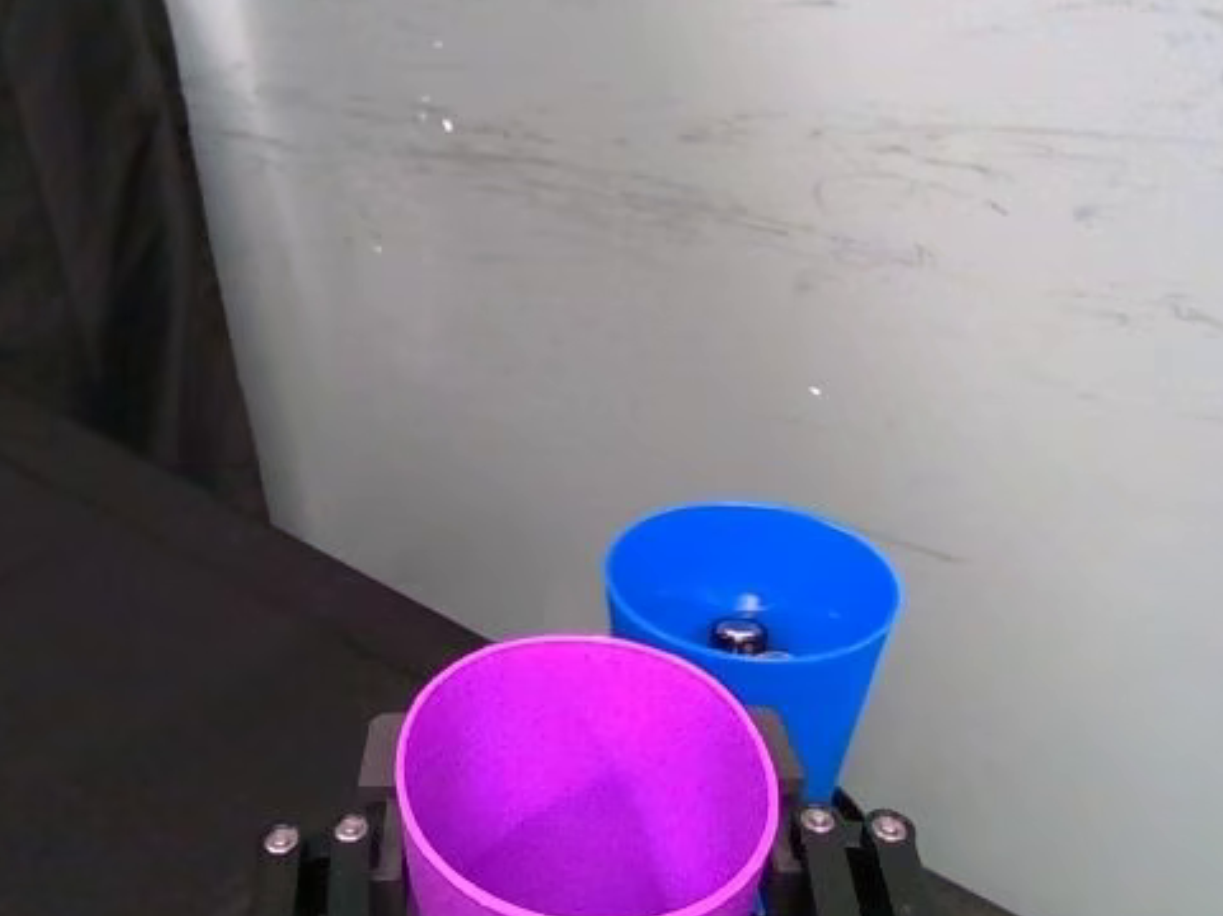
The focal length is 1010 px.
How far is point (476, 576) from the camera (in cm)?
94.8
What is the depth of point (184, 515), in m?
0.596
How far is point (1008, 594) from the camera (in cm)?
61.8
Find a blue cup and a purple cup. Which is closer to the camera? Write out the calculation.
Blue cup: pixel (697, 571), depth: about 24.6 cm
Purple cup: pixel (586, 787), depth: about 16.7 cm
Compare the depths: 16.7 < 24.6
Closer: purple cup
